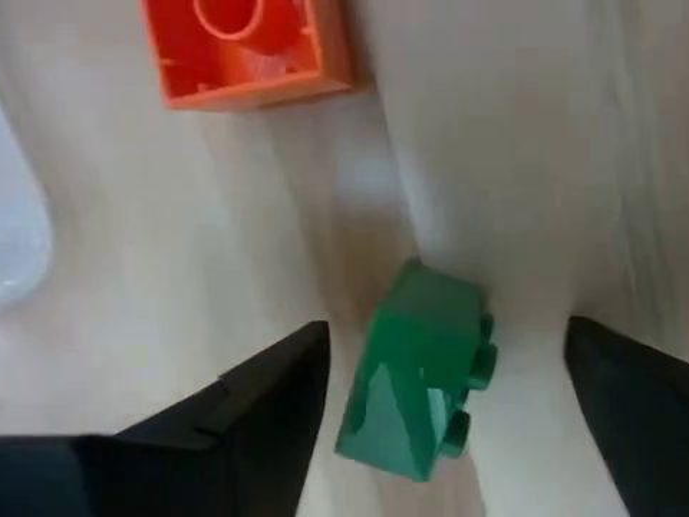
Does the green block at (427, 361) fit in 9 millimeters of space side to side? Nope.
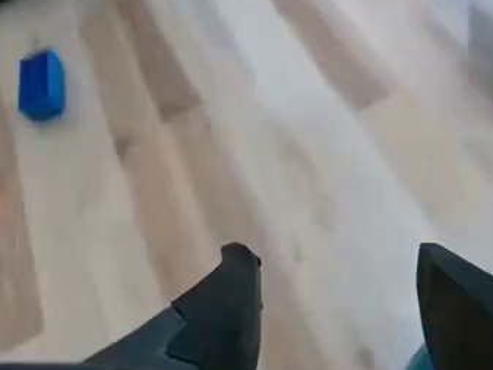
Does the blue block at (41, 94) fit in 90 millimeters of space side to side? Yep.
